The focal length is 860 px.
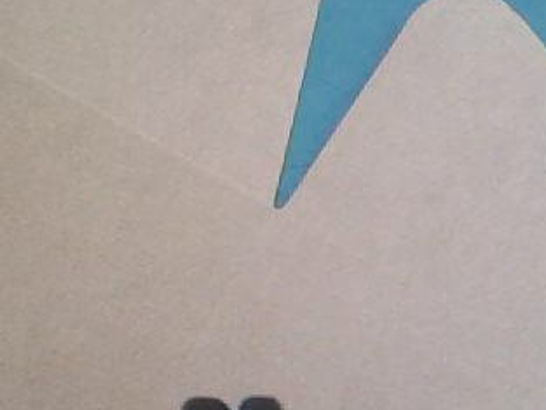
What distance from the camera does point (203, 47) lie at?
28.3 cm

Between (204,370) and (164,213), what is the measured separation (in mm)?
50

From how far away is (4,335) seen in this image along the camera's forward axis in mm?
252

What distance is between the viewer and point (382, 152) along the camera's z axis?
275 millimetres

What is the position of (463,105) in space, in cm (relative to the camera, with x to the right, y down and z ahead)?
(6.0, -3.2, 28.1)

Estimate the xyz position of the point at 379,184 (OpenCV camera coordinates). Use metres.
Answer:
(0.033, -0.006, 0.272)

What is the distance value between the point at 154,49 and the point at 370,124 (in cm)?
7.4

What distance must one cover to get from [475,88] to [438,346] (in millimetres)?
85

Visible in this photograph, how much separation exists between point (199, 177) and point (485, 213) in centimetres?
8.9

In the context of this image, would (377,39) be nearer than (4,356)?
No

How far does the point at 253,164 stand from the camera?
0.272 meters

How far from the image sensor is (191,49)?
28.3 centimetres

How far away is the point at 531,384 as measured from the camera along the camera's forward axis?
255 millimetres

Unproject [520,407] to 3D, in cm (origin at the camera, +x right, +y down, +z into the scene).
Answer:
(7.1, 5.9, 25.3)

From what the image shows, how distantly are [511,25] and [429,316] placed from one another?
0.334 ft

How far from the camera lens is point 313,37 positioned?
0.287m

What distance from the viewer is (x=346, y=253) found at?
0.869ft

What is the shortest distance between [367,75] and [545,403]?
0.114 m

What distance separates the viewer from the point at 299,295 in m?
0.260
